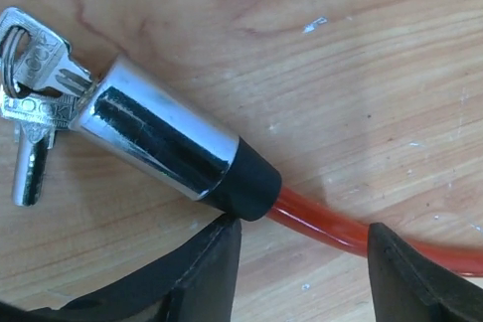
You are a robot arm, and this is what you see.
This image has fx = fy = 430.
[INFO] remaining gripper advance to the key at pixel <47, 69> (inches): 0.4
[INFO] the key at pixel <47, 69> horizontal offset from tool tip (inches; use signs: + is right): -2.6
